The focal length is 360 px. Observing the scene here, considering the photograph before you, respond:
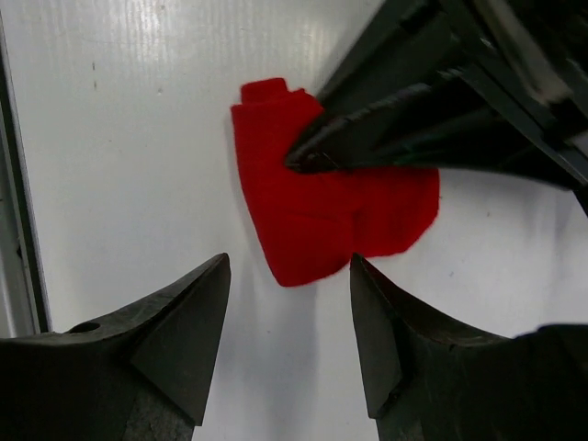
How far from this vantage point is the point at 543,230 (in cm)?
21.2

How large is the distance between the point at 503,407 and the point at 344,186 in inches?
5.27

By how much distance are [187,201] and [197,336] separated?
0.088 metres

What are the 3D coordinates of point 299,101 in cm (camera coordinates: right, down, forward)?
(-0.1, -4.9, 15.2)

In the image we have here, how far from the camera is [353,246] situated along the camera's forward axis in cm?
18.1

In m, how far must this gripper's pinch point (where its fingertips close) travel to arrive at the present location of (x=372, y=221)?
0.053

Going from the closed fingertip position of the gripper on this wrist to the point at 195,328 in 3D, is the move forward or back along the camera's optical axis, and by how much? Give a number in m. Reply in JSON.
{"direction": "back", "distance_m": 0.046}

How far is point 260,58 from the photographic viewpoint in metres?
0.167

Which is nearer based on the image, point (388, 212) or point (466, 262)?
point (388, 212)

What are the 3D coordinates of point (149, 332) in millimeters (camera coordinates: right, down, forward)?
(-31, 23, 74)

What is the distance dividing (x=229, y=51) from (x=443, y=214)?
0.454 ft

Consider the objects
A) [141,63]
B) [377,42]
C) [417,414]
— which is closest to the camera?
[417,414]

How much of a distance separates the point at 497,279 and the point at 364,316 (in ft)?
0.462

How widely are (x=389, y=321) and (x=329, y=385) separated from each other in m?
0.155

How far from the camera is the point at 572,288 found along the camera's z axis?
0.225 meters

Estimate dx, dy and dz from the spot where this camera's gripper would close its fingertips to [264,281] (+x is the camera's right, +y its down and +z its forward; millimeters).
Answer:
(-15, 15, 45)

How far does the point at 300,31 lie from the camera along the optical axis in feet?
0.545

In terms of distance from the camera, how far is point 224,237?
185mm

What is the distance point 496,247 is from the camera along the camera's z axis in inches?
8.26

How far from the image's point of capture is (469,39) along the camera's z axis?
0.308ft

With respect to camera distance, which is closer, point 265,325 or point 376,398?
point 376,398

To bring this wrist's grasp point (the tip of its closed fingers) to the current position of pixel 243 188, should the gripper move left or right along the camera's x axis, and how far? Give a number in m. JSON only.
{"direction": "left", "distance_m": 0.021}

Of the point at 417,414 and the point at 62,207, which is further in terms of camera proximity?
the point at 62,207

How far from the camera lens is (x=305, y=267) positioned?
0.175 metres

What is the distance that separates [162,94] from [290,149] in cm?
6.6

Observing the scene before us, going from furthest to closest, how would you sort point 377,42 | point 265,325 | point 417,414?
1. point 265,325
2. point 377,42
3. point 417,414

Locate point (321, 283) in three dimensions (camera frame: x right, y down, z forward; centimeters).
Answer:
(1.1, 3.6, 19.9)
